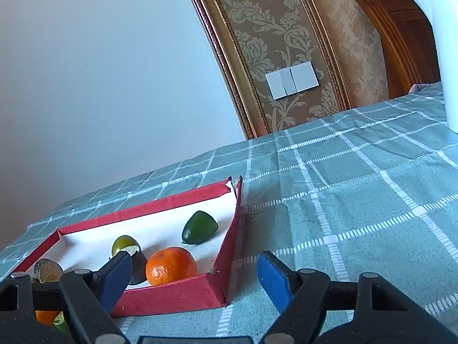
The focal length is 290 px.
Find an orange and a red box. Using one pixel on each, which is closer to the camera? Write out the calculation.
Orange: pixel (171, 263), depth ≈ 23.6 cm
Red box: pixel (77, 246), depth ≈ 43.3 cm
Depths: 23.6 < 43.3
Closer to the camera: orange
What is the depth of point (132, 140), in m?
0.959
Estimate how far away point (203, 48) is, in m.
0.859
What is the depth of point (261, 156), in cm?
52.3
